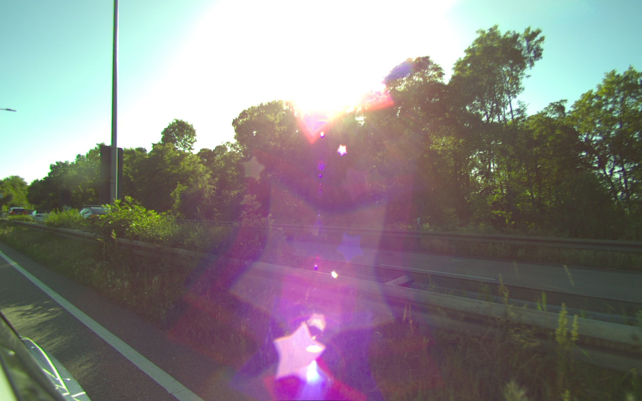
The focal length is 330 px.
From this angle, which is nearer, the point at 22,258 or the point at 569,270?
the point at 569,270

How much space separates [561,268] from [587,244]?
5.20ft

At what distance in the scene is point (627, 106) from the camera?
35.4 meters

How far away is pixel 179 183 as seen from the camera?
4088 cm

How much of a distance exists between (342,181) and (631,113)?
43.7 metres

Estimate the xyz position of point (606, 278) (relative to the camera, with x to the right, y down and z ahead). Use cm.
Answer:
(688, 181, 790)

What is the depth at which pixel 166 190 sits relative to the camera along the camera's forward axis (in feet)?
122

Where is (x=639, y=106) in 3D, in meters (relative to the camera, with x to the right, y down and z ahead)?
(38.37, -10.74, 39.61)

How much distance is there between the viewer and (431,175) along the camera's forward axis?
28.7m

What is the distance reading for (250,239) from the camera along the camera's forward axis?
18.6 meters

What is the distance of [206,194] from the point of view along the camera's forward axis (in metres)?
35.1

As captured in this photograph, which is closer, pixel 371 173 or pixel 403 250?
pixel 403 250

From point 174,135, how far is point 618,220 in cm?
6760

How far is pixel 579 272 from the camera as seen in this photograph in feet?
28.9

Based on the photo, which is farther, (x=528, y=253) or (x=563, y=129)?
(x=563, y=129)

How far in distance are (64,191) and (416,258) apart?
68.4m

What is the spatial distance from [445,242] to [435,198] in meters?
15.3

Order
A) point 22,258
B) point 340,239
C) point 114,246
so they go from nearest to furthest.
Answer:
point 114,246 → point 22,258 → point 340,239

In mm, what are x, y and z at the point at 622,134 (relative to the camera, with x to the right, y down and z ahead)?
(33638, -6981, 36680)

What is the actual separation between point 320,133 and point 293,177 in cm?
381

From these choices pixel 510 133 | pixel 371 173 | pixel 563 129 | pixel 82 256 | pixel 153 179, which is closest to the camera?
pixel 82 256

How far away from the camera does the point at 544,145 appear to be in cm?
5140

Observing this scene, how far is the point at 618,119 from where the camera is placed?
128ft
